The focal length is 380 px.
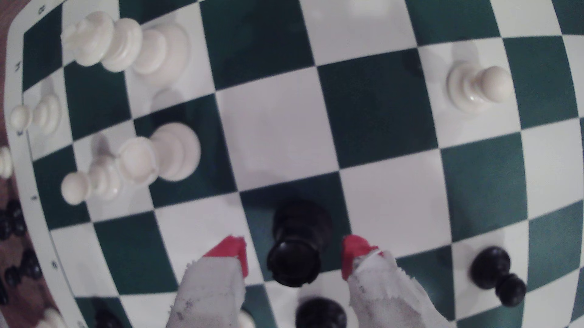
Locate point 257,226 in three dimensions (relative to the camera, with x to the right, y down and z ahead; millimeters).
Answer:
(-18, 20, 136)

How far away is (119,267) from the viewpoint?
5.68 inches

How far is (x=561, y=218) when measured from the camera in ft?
0.418

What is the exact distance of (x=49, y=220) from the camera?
0.144m

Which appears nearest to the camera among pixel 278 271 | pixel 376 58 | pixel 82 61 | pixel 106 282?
pixel 82 61

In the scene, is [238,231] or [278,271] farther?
[238,231]

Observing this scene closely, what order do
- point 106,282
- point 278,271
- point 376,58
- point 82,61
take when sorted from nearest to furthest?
point 82,61 → point 278,271 → point 376,58 → point 106,282

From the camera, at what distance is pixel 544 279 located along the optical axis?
0.132 metres

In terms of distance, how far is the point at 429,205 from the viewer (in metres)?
0.131

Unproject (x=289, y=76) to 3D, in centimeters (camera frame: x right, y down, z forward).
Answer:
(-0.6, -3.3, 12.7)

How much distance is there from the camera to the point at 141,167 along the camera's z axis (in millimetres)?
102

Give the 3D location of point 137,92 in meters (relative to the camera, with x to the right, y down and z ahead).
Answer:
(-0.066, -0.031, 0.131)

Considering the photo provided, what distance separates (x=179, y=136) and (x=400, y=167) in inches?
3.08

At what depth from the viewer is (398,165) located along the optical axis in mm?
129

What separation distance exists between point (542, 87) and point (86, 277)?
22.5cm

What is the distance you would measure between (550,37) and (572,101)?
0.096 ft

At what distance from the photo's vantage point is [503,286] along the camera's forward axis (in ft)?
0.360

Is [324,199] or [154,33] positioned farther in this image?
[324,199]

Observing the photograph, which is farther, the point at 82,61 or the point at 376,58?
the point at 376,58

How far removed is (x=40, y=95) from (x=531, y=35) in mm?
225

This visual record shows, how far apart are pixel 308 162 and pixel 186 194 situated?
48 millimetres

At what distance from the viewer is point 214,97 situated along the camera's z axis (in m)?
0.130

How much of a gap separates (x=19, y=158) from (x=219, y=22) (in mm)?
132
